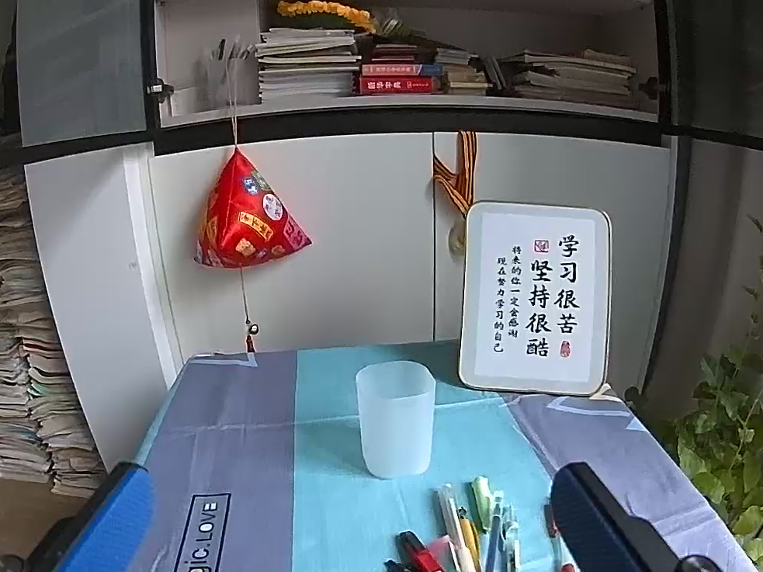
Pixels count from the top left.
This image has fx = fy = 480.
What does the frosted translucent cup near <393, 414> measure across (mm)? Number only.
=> 68
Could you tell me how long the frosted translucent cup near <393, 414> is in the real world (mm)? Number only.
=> 111
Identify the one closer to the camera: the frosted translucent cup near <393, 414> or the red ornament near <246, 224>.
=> frosted translucent cup
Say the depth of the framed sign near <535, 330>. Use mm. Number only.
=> 565
